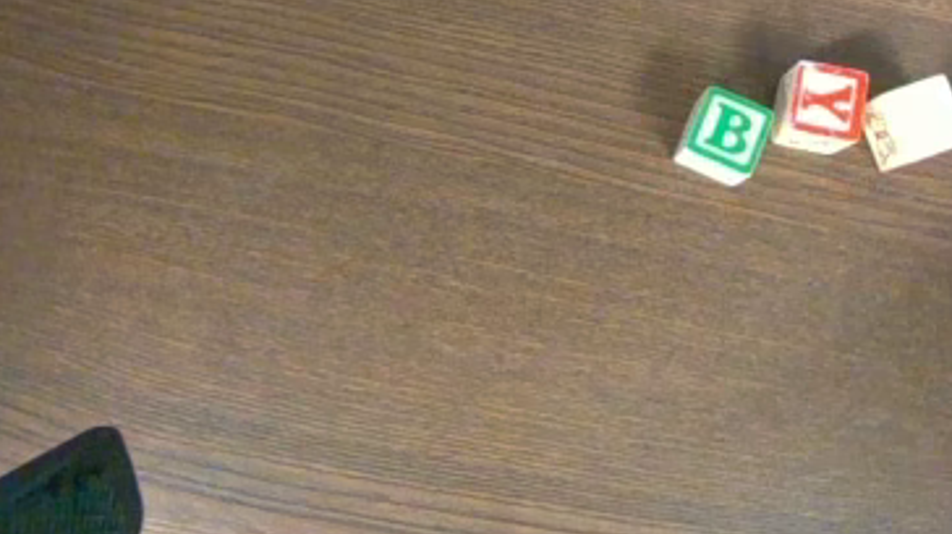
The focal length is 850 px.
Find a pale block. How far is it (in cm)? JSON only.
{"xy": [914, 119], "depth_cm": 35.2}
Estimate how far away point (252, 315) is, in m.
0.367
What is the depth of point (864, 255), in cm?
37.4
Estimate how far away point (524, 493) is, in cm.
35.7
